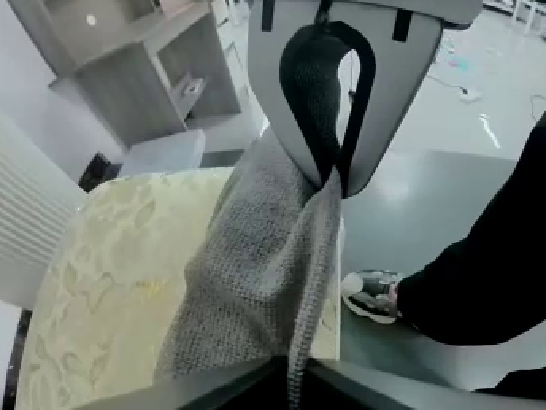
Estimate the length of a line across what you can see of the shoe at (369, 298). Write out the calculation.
True size ≈ 10.3 cm
Edge pixels: (369, 316), (371, 270)
Size in the image = √((371 − 369)² + (316 − 270)²) = 46 px
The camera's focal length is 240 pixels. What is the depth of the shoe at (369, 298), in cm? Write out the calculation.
Distance = focal length × true size / size in the image = 240 × 10.3 / 46 = 53.7 cm
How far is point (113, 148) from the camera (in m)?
0.959
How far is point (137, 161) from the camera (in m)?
0.826
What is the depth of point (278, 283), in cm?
12.5
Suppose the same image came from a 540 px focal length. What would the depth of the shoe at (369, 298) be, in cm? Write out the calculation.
Distance = focal length × true size / size in the image = 540 × 10.3 / 46 = 120.9 cm
